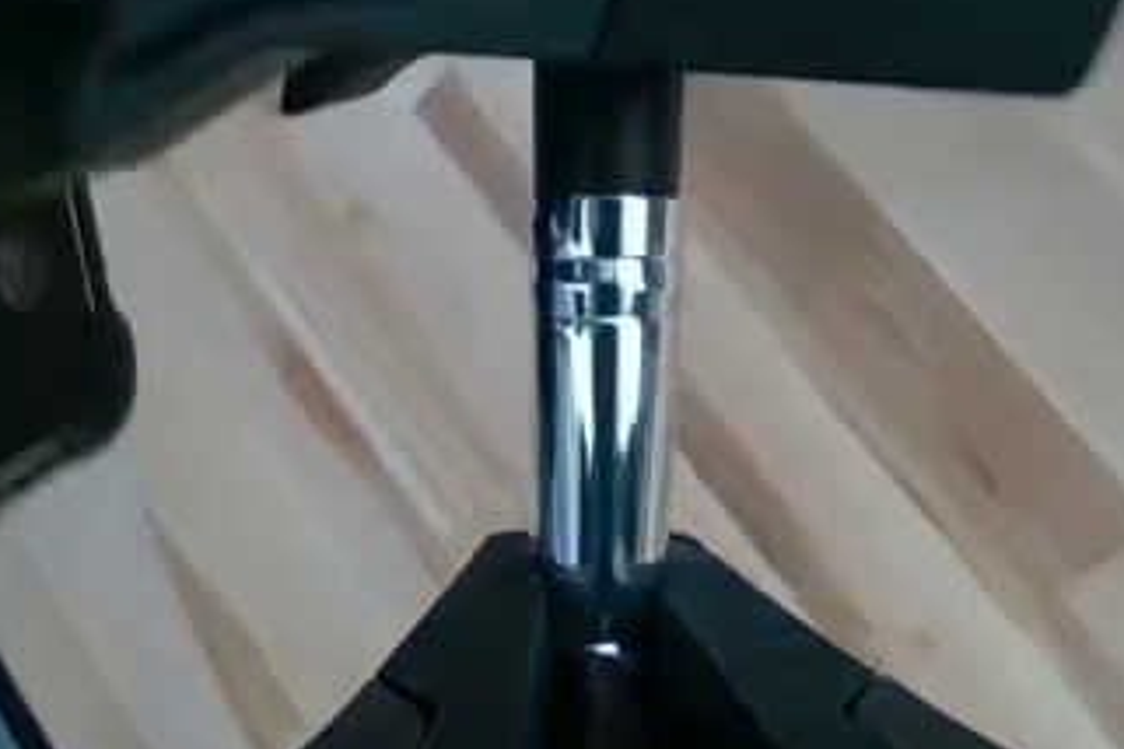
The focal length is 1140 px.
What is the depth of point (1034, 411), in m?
0.29
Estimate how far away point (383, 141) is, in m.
0.38
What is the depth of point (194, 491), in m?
0.44
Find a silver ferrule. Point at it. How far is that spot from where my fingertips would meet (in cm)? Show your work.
Where the fingertips would meet: pixel (607, 575), depth ≈ 10.9 cm
Silver ferrule: pixel (607, 260), depth ≈ 9.2 cm
Forward = object depth - fingertip depth = 9.2 - 10.9 = -1.7 cm
Right of the fingertips ≈ -0.2 cm
Down from the fingertips ≈ -2.8 cm
Distance = sqrt(forward^2 + right^2 + down^2) = sqrt((-1.7)^2 + (-0.2)^2 + (-2.8)^2) = 3.3 cm
